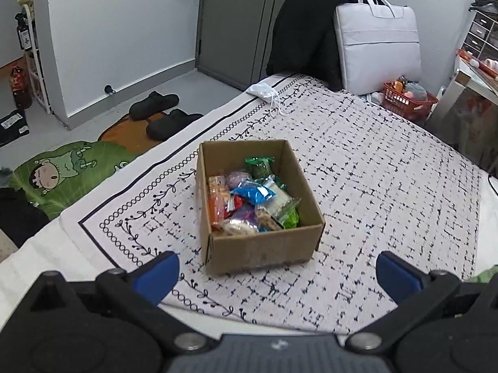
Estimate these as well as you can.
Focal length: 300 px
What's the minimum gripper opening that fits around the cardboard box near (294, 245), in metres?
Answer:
roughly 0.169 metres
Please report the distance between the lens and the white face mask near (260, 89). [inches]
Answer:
roughly 30.4 inches
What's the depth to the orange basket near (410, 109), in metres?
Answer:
roughly 0.840 metres
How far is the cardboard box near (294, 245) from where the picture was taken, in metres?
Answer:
roughly 0.410 metres
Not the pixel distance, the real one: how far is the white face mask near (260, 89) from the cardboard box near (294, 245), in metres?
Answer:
roughly 0.499 metres
